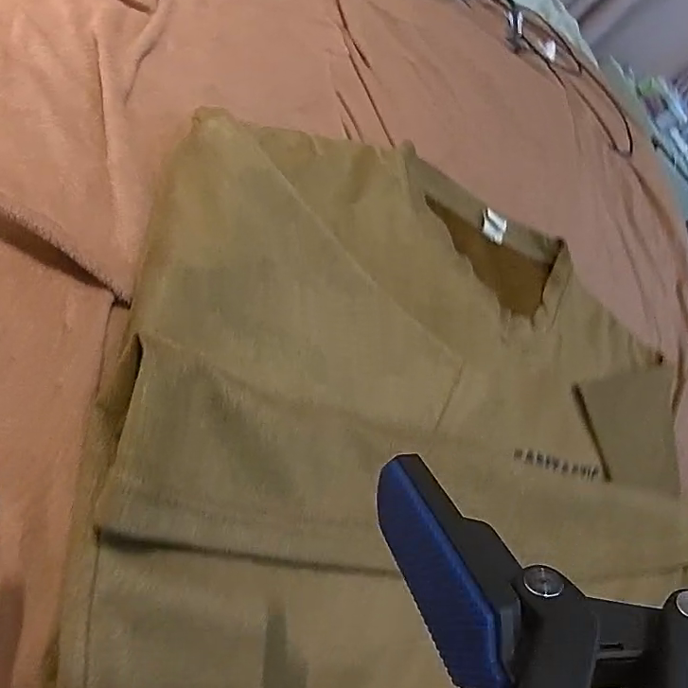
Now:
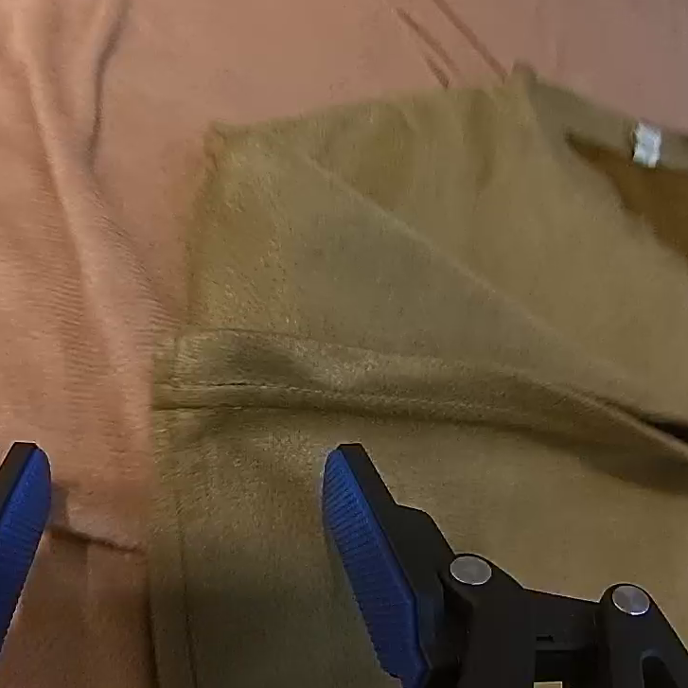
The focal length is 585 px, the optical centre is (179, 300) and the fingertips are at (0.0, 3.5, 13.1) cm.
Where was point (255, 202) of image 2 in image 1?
[213, 152]
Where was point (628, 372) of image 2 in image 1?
[431, 334]
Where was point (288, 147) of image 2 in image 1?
[240, 129]
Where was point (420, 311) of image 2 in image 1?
[291, 236]
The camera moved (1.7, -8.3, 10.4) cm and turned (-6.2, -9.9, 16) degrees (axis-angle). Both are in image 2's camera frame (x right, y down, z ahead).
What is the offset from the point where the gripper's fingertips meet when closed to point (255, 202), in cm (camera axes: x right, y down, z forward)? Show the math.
Match in image 1: (213, 152)
Lens distortion: small
Corrected for the turn = (213, 152) rotated by (6.2, 9.9, -16) degrees = (264, 61)
Shift in y = 61 - 202 = -141 px
Pixels from centre = 61 - 300 = -239 px
Depth = (focal length · move down - pixels from centre · move ahead) / shift = (585 · (-8.3) - (-239) · 10.4) / (-141) = (-4855.5 - (-2485.6)) / (-141) = -2369.9 / (-141) = 16.8 cm
Right of the camera = (x - centre x) · depth / focal length = (255 - 179) · 16.8 / 585 = 2.2 cm
Down from the camera = (y - centre y) · depth / focal length = (202 - 300) · 16.8 / 585 = -2.8 cm
Offset = (right, down, depth) - fingertips = (2.2, -2.8, 16.8) - (0.0, 3.5, 13.1) = (2.2, -6.3, 3.7) cm
If I closed now, would that point be between the fingertips? no
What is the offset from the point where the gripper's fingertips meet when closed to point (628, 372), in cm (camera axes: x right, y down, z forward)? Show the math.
Match in image 1: (431, 334)
Lens distortion: too large to triangulate
Depth ≈ 15.9 cm
Right of the camera ≈ 15.7 cm
Down from the camera ≈ 2.5 cm
Offset = (right, down, depth) - fingertips = (15.7, 2.5, 15.9) - (0.0, 3.5, 13.1) = (15.7, -1.0, 2.8) cm
If I closed now, would that point be between the fingertips? no
